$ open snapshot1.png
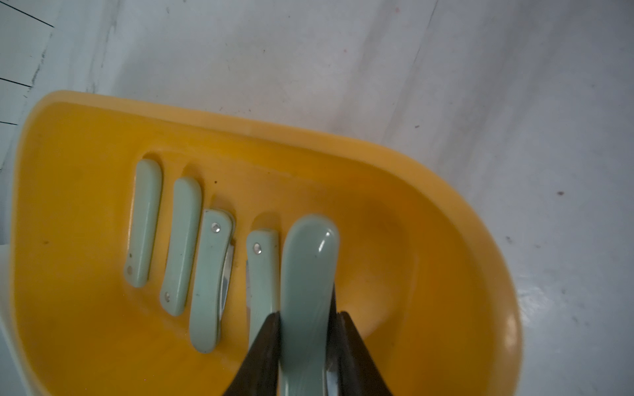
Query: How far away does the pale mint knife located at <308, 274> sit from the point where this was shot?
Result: 3.3 inches
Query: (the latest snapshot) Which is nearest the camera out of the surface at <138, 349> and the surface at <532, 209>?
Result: The surface at <532, 209>
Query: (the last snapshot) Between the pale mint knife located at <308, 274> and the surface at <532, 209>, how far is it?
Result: 4.0 inches
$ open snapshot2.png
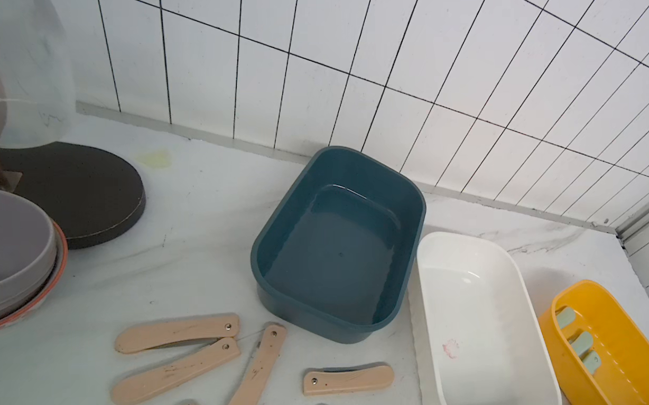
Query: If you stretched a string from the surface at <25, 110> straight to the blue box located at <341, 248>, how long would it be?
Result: 12.1 inches
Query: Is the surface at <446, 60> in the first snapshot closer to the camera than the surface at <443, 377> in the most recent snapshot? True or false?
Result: True
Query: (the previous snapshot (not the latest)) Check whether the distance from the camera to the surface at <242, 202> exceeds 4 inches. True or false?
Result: True
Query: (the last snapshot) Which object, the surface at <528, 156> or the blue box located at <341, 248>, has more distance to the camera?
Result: The surface at <528, 156>
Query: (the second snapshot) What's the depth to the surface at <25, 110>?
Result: 10.5 inches
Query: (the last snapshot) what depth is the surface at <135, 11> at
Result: 18.9 inches
